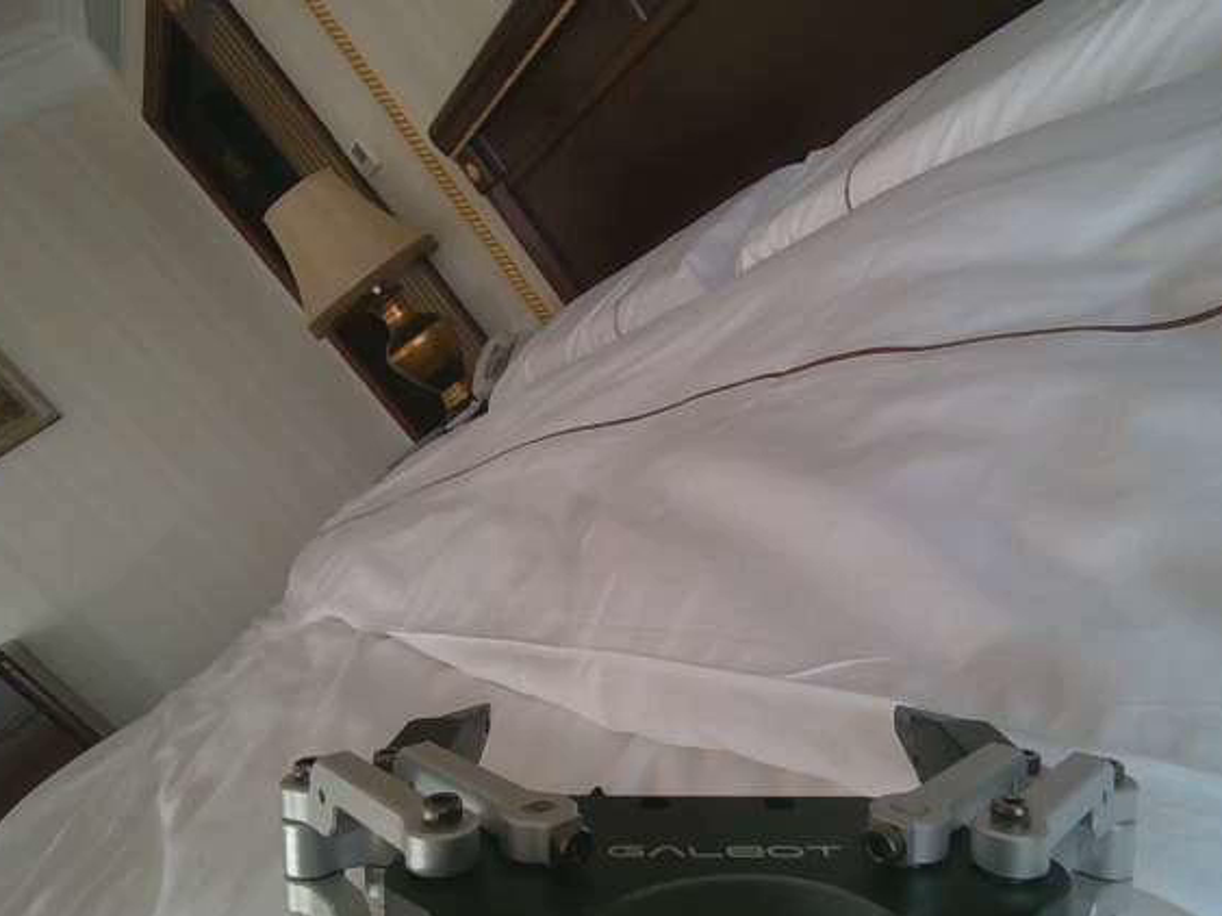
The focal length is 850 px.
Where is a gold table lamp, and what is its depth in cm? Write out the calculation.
Pixel: (348, 250)
Endpoints: (266, 212), (456, 342)
Size in pixels = sqrt((456 - 266)^2 + (342 - 212)^2) = 230 px
Actual size: about 59.2 cm
Distance from the camera = focal length * actual size / size in pixels = 850 * 59.2 / 230 = 218.8 cm
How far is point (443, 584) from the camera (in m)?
0.631
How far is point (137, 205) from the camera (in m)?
3.174
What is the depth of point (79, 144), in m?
3.090
